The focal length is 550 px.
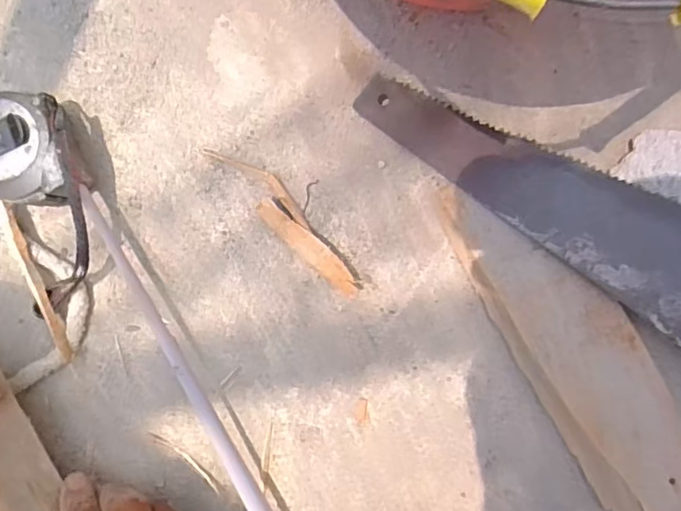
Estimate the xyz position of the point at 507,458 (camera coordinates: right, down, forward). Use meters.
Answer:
(0.099, 0.121, 0.337)

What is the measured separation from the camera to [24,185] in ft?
0.985

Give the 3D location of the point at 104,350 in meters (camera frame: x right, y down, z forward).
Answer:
(-0.148, 0.059, 0.337)

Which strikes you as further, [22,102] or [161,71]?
[161,71]

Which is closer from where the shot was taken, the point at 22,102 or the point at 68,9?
the point at 22,102

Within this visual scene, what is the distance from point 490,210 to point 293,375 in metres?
0.150

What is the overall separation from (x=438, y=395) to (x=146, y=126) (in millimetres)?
241

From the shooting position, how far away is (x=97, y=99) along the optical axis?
33.2cm

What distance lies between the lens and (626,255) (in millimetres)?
308

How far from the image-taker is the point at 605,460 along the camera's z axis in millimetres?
322

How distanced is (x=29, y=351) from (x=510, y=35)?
0.350m

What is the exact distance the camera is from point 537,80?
12.80 inches

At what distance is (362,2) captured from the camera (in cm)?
32.6

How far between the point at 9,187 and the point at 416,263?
0.238 metres

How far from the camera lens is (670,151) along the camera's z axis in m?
0.309

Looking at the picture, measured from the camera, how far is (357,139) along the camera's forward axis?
12.93 inches

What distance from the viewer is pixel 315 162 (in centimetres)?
33.0

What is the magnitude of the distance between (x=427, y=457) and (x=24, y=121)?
0.991 feet

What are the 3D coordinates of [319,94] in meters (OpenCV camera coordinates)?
(-0.013, -0.097, 0.328)

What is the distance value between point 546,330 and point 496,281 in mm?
39

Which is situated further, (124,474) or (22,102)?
(124,474)
